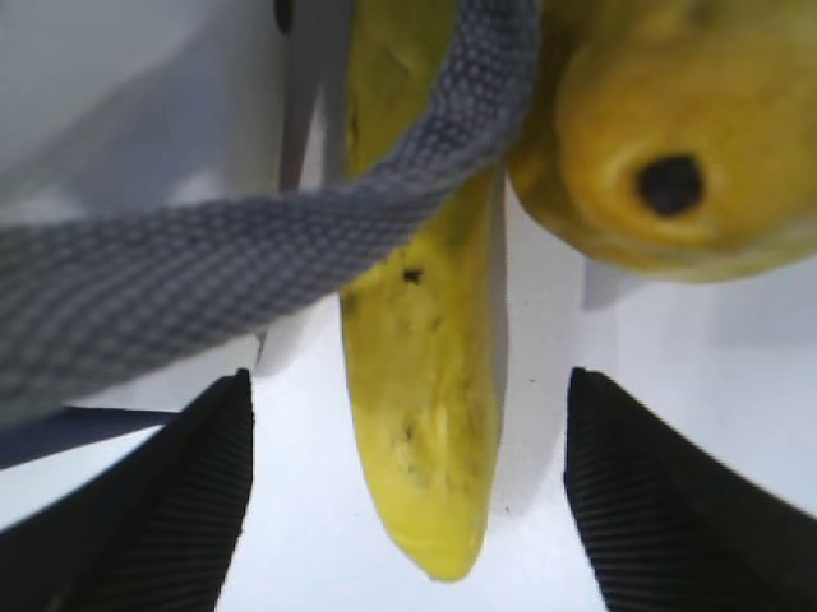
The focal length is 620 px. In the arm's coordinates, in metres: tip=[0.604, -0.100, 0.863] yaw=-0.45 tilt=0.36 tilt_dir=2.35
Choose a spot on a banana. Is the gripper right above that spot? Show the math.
Banana: at (428, 408)
Spot straight below the gripper: (405, 414)
Gap right in the picture ≈ 0.005 m
Gap up in the picture ≈ 0.001 m
Picture right, in the arm's axes = (cos(yaw), sin(yaw)) = (cos(-0.45), sin(-0.45)) = (0.900, -0.435)
Picture up, in the arm's axes = (-sin(yaw), cos(yaw)) = (0.435, 0.900)
Move = gap right · picture right + gap up · picture up = 0.005 · (0.900, -0.435) + 0.001 · (0.435, 0.900) = (0.005, -0.001) m
New position = tip + move = (0.604, -0.100) + (0.005, -0.001) = (0.609, -0.101) m
Length of the move = √(0.005² + (-0.001)²) = 0.005 m
Lined up (within 0.02 m)? 0.005 < 0.02, so yes
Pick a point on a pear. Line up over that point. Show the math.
Pear: at (677, 153)
Spot straight below the gripper: (405, 414)
Gap right in the picture ≈ 0.041 m
Gap up in the picture ≈ 0.053 m
Picture right, in the arm's axes = (cos(yaw), sin(yaw)) = (cos(-0.45), sin(-0.45)) = (0.900, -0.435)
Picture up, in the arm's axes = (-sin(yaw), cos(yaw)) = (0.435, 0.900)
Move = gap right · picture right + gap up · picture up = 0.041 · (0.900, -0.435) + 0.053 · (0.435, 0.900) = (0.060, 0.030) m
New position = tip + move = (0.604, -0.100) + (0.060, 0.030) = (0.664, -0.070) m
Length of the move = √(0.060² + 0.030²) = 0.067 m
Lined up already (within 0.02 m)? 0.067 ≥ 0.02, so no
